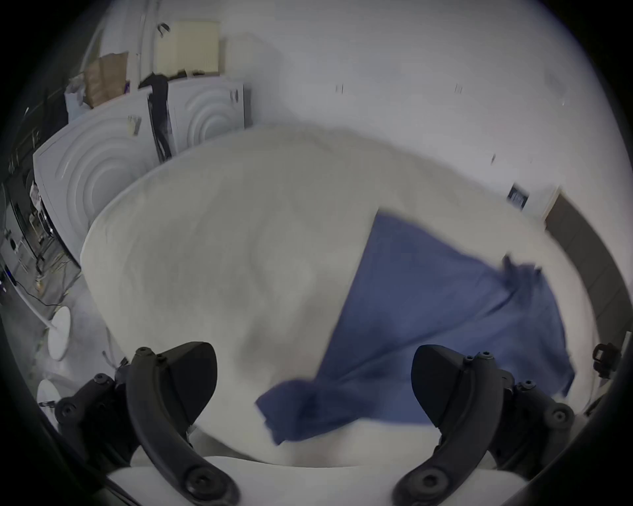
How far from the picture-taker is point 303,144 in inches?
24.09

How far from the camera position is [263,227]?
28.3 centimetres

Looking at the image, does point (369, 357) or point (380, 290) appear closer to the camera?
point (369, 357)

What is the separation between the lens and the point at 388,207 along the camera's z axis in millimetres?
366

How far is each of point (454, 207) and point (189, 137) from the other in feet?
3.71

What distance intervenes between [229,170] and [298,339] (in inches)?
16.97

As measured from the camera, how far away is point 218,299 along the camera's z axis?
19.6 cm

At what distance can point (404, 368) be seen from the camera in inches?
6.34

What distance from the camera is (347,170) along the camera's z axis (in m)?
0.47

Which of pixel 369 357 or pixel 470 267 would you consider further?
pixel 470 267

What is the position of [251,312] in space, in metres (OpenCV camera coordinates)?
(-0.072, 0.065, 0.192)

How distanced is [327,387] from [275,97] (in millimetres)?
1405

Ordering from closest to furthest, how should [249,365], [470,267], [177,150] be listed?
[249,365], [470,267], [177,150]

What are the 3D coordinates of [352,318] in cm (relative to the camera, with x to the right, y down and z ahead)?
(4.0, 7.2, 20.0)

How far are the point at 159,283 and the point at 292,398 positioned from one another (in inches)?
8.58

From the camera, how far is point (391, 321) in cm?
19.9

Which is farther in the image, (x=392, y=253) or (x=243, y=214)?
(x=243, y=214)

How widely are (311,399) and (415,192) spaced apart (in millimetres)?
508

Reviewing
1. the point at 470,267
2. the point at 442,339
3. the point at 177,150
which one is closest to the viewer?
the point at 442,339

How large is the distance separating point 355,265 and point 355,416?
185mm

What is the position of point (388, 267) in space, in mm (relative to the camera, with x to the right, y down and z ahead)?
(102, 20, 252)

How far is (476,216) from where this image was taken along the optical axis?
17.36 inches

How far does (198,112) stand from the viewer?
2.053 ft
